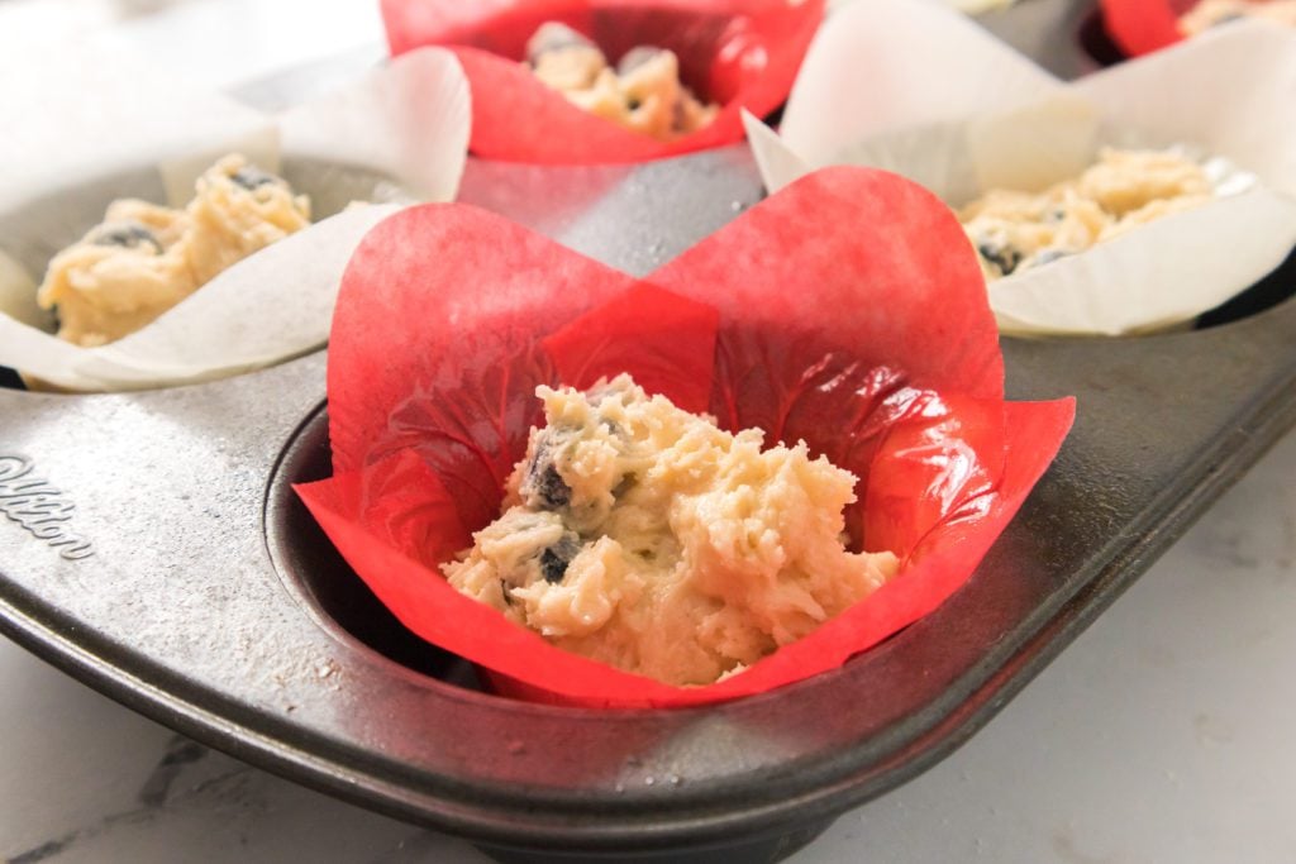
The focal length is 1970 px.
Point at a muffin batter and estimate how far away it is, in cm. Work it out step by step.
Position in the image: (665, 538)
Edge pixels: (482, 530), (899, 564)
Span in pixels = sqrt((899 - 482)^2 + (564 - 530)^2) = 418 px
Physical span: about 4.2 cm
Distance = focal length * physical span / span in pixels = 1970 * 4.2 / 418 = 19.8 cm
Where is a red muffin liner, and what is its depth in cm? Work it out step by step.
Position in the image: (699, 337)
Edge pixels: (329, 428), (1068, 401)
Span in pixels = sqrt((1068 - 329)^2 + (428 - 401)^2) = 739 px
Physical span: about 8.2 cm
Distance = focal length * physical span / span in pixels = 1970 * 8.2 / 739 = 21.9 cm
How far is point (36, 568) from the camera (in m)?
0.20
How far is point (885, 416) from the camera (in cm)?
22.3
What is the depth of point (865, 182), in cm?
22.0
